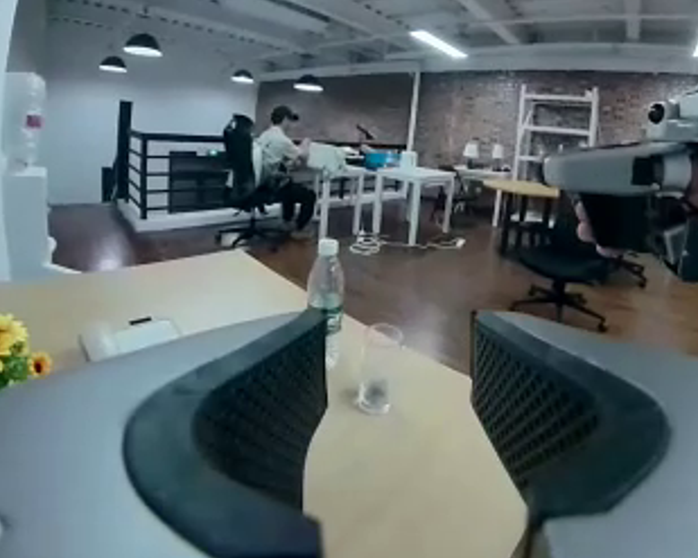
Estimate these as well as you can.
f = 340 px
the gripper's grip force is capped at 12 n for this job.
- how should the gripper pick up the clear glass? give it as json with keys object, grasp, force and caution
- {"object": "clear glass", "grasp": "close the jaws around the sides, keeping it upright", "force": "gentle", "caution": "it may be fragile, and avoid knocking the bottle next to it"}
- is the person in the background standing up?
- no, they're sitting
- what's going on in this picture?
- a gripper is reaching over a light wooden table with a plastic bottle and a clear glass on it, in an office-like room where someone sits at a white desk in the background.
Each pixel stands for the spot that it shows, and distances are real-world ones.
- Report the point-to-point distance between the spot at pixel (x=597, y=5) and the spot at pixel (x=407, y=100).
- Around 3.21 m, point to point.
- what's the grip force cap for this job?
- the grip force is capped at 12 n.
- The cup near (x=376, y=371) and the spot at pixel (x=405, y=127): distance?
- About 5.30 m, straight-line.
